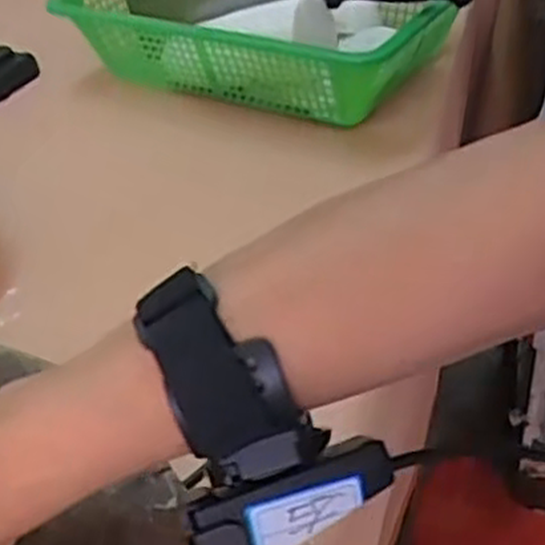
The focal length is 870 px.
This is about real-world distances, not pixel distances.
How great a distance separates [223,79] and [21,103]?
190 mm

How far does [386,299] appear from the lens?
0.262m

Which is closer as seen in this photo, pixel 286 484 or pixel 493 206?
pixel 493 206

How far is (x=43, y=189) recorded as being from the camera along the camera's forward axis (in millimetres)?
586

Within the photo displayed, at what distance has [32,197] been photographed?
23.10 inches

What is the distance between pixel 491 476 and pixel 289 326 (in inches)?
39.43

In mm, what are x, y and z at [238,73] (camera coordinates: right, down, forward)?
(-25, -148, 654)

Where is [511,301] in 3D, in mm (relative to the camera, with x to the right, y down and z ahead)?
(71, 9, 262)

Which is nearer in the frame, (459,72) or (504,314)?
(504,314)

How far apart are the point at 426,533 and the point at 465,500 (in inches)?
3.16

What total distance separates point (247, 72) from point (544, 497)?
804 mm

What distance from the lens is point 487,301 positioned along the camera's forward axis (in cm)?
26.1

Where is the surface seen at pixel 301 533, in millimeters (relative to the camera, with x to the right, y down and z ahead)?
(10, 88, 290)

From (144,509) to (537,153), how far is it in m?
0.196

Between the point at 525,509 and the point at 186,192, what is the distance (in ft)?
2.794

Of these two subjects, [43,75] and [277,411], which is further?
[43,75]

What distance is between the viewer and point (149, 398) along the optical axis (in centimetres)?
26.3

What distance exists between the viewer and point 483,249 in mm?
251

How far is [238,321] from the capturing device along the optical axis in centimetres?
26.4

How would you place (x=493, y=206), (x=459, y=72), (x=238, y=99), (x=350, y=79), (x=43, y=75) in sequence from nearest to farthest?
(x=493, y=206)
(x=350, y=79)
(x=238, y=99)
(x=43, y=75)
(x=459, y=72)

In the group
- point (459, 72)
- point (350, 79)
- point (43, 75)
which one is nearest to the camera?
point (350, 79)

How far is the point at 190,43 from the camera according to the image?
25.37 inches

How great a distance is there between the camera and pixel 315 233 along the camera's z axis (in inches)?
10.59
